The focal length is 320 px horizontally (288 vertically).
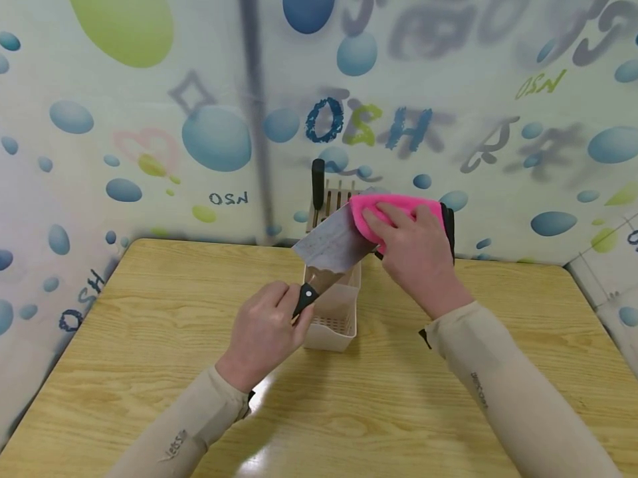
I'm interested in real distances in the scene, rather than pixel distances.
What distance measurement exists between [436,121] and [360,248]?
251 millimetres

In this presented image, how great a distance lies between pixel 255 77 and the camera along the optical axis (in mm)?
437

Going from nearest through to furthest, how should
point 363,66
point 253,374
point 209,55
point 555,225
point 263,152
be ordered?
point 253,374 → point 209,55 → point 363,66 → point 263,152 → point 555,225

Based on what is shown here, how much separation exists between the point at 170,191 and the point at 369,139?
40.5 cm

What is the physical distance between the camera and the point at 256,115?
48.3 cm

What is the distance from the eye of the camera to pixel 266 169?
573 millimetres

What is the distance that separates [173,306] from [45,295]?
210mm

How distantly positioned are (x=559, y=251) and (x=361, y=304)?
44.8cm

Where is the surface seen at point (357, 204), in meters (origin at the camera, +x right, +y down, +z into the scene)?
(0.055, -0.055, 0.460)

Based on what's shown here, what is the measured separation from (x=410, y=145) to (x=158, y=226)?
0.583m

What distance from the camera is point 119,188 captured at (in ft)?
1.974

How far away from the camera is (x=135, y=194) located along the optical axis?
0.623 metres

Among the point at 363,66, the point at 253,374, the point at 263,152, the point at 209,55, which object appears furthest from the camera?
the point at 263,152

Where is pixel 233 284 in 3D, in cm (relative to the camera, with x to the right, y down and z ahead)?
(-18.3, 10.9, 66.5)

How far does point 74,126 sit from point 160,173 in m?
0.154

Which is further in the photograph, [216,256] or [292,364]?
[216,256]

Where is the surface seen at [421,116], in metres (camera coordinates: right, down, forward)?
(0.156, -0.208, 0.500)

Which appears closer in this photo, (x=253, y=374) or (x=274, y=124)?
(x=253, y=374)

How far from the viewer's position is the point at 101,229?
2.024 feet

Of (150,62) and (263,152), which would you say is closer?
(150,62)

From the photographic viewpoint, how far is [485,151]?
56.7 centimetres

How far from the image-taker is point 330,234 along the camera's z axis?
1.485 feet

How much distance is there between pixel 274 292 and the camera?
0.371 meters
